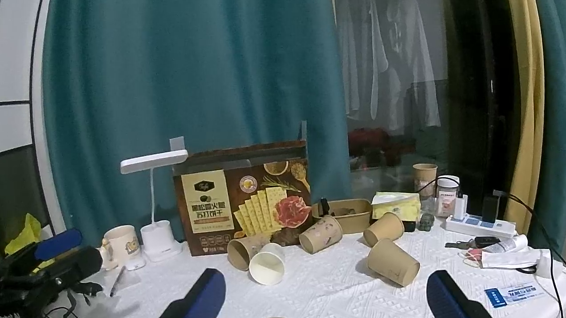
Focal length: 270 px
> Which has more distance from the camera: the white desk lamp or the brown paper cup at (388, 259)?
the white desk lamp
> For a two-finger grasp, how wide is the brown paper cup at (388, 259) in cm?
5.8 centimeters
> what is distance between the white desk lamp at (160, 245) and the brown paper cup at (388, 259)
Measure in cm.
58.0 centimeters
